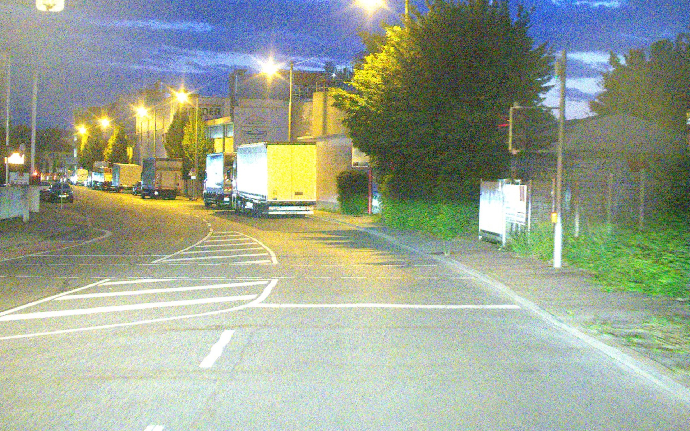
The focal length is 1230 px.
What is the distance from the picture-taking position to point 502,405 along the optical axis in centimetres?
934

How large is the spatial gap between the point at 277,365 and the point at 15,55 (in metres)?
41.1

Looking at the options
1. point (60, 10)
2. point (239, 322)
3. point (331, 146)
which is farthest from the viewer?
point (331, 146)

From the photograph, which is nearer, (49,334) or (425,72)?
(49,334)

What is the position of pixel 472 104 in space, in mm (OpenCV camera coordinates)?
(4013, -3274, 37987)

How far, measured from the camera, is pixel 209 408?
9.06 meters

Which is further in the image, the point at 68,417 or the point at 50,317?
the point at 50,317

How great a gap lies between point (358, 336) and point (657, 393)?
4542 millimetres

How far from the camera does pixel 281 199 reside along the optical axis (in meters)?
63.1

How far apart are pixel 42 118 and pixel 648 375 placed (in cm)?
6149

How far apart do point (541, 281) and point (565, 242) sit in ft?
17.7

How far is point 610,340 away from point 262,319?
4.74 metres

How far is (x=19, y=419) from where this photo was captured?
860 centimetres

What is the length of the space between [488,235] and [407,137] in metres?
7.05

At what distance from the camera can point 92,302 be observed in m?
18.1

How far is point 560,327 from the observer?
15.2m

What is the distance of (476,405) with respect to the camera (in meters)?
9.32

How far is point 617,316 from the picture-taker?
15460mm

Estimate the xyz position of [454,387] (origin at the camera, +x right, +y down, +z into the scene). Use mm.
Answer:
(930, 1456, 10248)

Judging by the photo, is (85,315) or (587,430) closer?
(587,430)

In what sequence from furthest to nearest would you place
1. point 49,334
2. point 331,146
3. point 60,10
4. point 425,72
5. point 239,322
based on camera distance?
point 331,146 > point 425,72 > point 60,10 > point 239,322 > point 49,334

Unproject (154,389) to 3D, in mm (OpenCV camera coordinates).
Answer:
(-1516, 1427, 9918)

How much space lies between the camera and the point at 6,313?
15.9 meters
